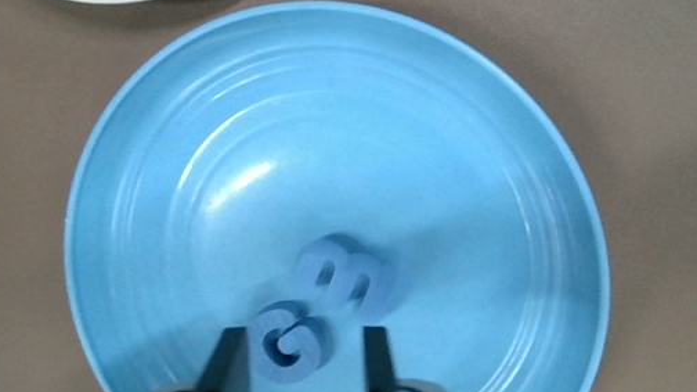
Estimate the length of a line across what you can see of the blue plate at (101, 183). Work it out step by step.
Actual size ~ 19.7 cm
Edges: (71, 305), (583, 174)
Size in pixels = sqrt((583 - 71)**2 + (305 - 174)**2) = 528 px
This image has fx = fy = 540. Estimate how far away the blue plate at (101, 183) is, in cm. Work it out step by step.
Distance from the camera = focal length * actual size / size in pixels = 540 * 19.7 / 528 = 20.1 cm
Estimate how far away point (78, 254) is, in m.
0.212
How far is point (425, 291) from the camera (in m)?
0.206
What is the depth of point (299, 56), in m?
0.194
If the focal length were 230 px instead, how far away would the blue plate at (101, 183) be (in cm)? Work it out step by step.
Distance from the camera = focal length * actual size / size in pixels = 230 * 19.7 / 528 = 8.6 cm
